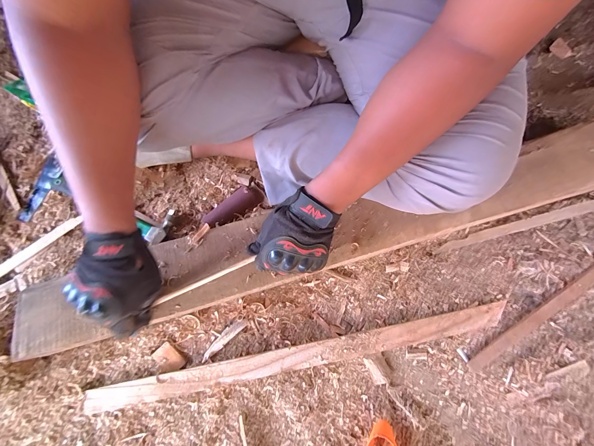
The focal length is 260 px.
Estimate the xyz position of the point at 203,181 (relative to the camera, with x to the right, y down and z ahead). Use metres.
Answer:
(-0.193, -0.085, 0.526)

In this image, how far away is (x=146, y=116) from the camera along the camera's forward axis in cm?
33.8

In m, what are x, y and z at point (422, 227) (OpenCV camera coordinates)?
(0.212, 0.007, 0.433)

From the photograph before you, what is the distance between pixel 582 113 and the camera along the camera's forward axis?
55.3 centimetres

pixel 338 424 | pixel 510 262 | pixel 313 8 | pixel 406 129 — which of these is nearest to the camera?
pixel 406 129

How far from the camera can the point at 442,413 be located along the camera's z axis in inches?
17.03

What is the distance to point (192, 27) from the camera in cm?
32.3

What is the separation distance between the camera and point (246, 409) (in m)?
0.432

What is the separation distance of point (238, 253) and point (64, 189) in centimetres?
38.7

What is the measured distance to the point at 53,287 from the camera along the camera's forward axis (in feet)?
1.374

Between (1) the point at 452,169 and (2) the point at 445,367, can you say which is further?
(2) the point at 445,367

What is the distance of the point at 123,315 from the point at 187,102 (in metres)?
0.298

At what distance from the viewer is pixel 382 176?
0.318 m

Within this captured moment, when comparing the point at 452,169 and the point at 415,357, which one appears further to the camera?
the point at 415,357

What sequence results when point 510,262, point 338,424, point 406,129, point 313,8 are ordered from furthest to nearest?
point 510,262 → point 338,424 → point 313,8 → point 406,129

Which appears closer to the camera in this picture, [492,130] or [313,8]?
[492,130]

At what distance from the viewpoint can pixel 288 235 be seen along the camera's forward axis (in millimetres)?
328

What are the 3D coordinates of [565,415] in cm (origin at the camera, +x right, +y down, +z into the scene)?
(43.1, 31.0, 41.0)

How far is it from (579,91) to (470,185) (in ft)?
1.798

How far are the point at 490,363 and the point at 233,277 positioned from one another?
1.504ft

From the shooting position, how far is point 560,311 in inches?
17.58

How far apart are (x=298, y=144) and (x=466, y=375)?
0.483 m

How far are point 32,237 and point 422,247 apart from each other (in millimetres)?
741
